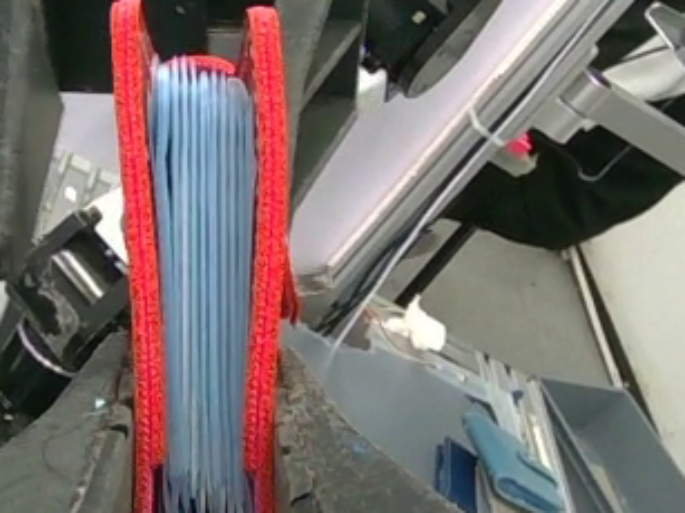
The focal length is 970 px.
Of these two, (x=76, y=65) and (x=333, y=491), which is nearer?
(x=333, y=491)

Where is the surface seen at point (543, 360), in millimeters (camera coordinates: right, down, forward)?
(588, 308, 2983)

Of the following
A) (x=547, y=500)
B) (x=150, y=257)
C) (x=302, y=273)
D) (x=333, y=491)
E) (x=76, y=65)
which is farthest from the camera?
(x=302, y=273)

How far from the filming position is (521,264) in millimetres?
3411

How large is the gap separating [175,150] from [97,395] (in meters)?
0.030

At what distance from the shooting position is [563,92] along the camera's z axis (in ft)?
2.678

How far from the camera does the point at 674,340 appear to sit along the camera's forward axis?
315.5 cm

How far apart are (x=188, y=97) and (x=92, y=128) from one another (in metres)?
0.736

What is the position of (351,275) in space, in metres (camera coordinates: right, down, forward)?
(0.006, 0.017, 0.918)

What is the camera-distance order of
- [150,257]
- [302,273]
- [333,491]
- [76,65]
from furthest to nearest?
[302,273]
[76,65]
[150,257]
[333,491]

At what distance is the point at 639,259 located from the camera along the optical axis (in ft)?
11.364

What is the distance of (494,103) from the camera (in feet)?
2.713

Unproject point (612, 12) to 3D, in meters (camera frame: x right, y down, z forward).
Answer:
(0.206, -0.189, 0.770)

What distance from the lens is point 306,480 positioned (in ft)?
0.289

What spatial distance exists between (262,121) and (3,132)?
90 millimetres

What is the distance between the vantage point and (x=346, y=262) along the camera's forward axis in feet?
3.023

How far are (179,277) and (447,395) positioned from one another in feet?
2.895

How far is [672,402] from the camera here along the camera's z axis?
3049mm

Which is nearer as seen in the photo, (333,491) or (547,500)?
(333,491)

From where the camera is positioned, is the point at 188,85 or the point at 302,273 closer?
the point at 188,85

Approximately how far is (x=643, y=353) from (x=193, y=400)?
3.291 meters

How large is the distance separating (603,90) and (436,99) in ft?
0.443

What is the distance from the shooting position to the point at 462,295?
2.938 meters
